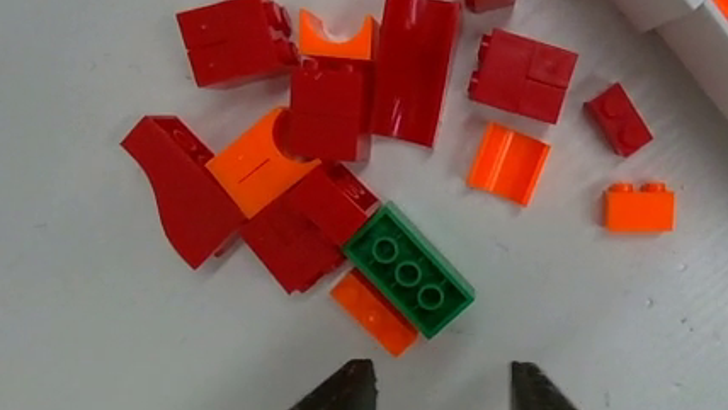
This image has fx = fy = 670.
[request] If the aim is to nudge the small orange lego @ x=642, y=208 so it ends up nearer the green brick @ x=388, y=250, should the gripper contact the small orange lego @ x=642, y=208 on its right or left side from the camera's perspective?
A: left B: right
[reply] B
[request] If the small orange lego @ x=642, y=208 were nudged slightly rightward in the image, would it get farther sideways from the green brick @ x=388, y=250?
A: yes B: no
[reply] A
